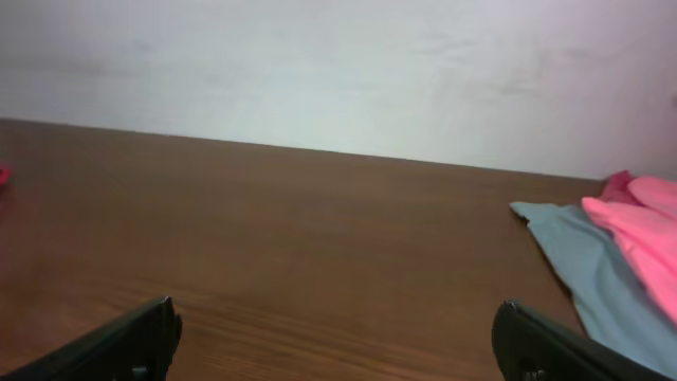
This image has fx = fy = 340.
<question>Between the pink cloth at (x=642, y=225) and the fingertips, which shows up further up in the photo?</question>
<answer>the pink cloth at (x=642, y=225)</answer>
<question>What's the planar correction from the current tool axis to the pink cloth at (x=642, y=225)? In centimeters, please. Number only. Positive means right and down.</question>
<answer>[33.6, 12.1]</answer>
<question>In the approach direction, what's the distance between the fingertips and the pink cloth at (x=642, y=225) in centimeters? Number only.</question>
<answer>25.4</answer>
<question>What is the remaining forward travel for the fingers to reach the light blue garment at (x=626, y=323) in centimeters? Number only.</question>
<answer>14.8</answer>
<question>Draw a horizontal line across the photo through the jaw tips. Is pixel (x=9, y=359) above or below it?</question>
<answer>below</answer>
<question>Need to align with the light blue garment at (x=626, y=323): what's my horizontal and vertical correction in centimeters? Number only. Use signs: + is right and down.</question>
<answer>[24.9, 15.4]</answer>
